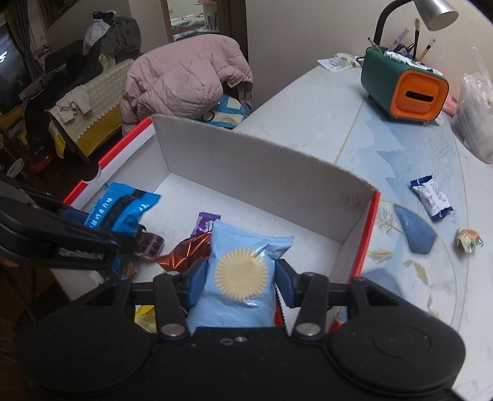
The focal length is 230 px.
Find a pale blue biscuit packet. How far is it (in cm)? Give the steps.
Location: (243, 268)
Opposite edges: (207, 275), (274, 292)
Apparent size = √((274 − 207)² + (292 − 275)²) = 69 px
True size ≈ 4.2 cm
Depth = focal length × true size / apparent size = 230 × 4.2 / 69 = 14.0 cm
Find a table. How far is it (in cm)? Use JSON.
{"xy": [323, 123], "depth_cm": 40.5}
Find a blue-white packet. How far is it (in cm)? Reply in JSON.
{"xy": [431, 197], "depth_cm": 27.7}
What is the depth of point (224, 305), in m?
0.12
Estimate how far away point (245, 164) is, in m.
0.25
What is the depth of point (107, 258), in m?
0.12
